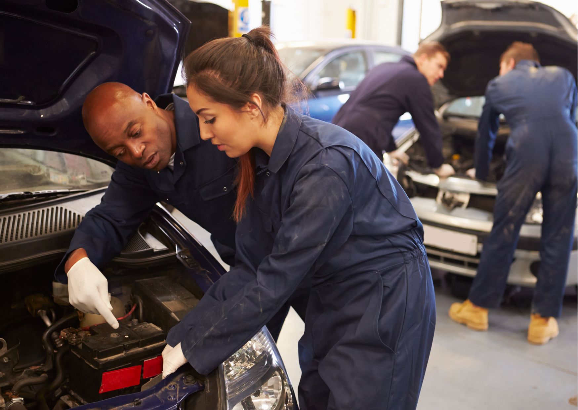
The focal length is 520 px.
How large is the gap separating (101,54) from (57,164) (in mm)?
492

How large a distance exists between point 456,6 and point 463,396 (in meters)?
2.30

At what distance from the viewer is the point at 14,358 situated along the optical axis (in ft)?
4.81

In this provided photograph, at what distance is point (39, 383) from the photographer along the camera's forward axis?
1.37m

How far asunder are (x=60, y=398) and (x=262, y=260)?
66 cm

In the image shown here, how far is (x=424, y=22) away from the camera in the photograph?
346 inches

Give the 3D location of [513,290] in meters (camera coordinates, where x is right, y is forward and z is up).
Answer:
(1.45, 3.35, -0.55)

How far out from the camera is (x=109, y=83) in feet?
5.18

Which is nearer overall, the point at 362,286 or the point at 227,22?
the point at 362,286

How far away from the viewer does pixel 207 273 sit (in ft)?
5.39

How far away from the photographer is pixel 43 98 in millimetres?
1622

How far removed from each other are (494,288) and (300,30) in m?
7.09

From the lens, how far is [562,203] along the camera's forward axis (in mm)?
2695

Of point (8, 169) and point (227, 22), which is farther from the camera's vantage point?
point (227, 22)

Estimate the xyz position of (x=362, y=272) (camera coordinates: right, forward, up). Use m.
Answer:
(0.18, 1.26, -0.16)

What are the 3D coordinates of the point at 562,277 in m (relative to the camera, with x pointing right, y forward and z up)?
(1.42, 2.68, -0.38)

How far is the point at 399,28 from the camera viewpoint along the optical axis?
29.4ft

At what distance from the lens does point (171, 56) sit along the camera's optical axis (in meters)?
1.69

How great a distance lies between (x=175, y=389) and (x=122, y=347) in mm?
209

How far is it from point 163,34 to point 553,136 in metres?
2.09

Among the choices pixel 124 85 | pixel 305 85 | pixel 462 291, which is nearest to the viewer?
pixel 305 85

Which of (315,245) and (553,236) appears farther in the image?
(553,236)

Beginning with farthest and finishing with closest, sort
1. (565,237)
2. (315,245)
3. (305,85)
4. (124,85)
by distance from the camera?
(565,237) → (124,85) → (305,85) → (315,245)
